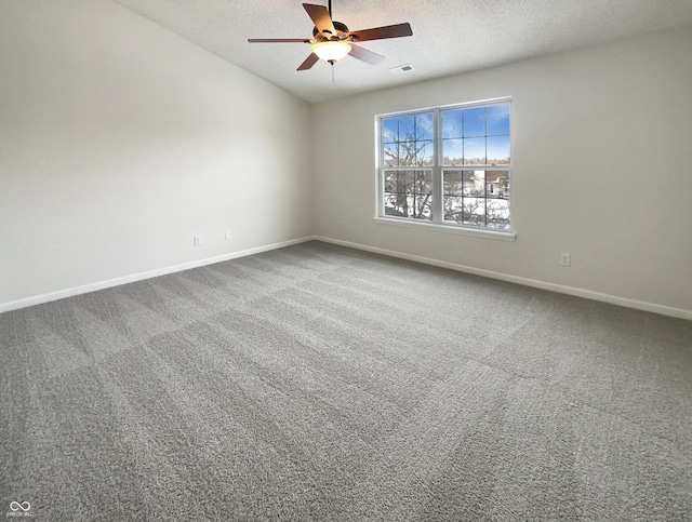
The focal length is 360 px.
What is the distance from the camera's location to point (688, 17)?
2.89 m

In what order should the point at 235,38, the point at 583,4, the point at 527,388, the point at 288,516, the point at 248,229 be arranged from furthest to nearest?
the point at 248,229 → the point at 235,38 → the point at 583,4 → the point at 527,388 → the point at 288,516

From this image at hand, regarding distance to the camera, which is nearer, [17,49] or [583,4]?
[583,4]

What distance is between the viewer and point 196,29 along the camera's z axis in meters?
4.38

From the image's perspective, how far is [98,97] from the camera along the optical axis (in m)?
4.03

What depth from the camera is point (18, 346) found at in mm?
2857

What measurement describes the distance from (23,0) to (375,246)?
4904 millimetres

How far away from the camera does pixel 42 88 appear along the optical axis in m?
3.64

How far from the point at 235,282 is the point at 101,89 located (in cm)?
263

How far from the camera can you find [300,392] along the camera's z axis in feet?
7.29

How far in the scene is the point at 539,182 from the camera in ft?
13.1

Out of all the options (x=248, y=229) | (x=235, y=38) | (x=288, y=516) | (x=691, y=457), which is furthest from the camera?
(x=248, y=229)

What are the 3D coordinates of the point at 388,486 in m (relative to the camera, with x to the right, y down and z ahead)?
(0.18, 0.97, 1.54)

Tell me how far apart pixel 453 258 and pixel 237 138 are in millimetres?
3650

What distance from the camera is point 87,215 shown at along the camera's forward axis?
406 centimetres

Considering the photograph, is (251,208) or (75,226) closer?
(75,226)

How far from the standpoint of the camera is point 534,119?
12.8ft

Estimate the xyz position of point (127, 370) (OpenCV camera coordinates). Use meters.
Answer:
(-1.52, 0.76, 2.49)

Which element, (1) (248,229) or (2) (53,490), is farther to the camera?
(1) (248,229)

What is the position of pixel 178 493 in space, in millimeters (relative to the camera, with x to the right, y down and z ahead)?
(-704, 980, 1514)

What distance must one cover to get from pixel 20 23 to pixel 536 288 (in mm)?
5965

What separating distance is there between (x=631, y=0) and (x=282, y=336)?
151 inches

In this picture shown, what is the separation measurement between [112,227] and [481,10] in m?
4.51
